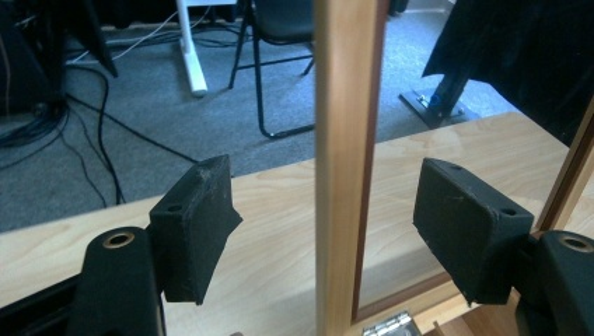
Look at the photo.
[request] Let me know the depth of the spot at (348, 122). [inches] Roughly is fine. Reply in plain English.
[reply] Close to 5 in.
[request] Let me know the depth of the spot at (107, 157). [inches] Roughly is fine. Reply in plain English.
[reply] Close to 44 in.
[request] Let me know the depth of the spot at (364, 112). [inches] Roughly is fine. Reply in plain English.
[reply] Close to 5 in.
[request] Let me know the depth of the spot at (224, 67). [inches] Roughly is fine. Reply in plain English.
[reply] Close to 61 in.
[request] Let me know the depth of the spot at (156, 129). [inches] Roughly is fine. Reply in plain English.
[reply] Close to 48 in.
